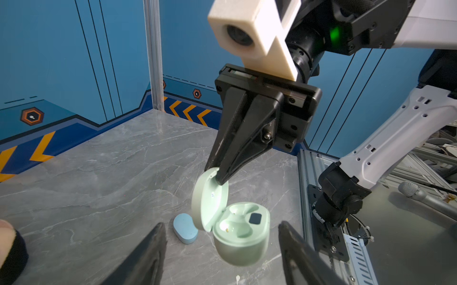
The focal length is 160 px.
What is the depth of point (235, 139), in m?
0.14
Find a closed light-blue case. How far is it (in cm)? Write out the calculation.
Location: (185, 230)
Edge pixels: (178, 215), (192, 242)
Size in pixels = √((192 - 178)² + (242 - 215)²) = 30 px
Actual size ≈ 6.0 cm
Distance = focal length × actual size / size in pixels = 160 × 6.0 / 30 = 32.0 cm
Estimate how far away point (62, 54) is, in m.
0.45
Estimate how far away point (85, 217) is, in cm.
34.5
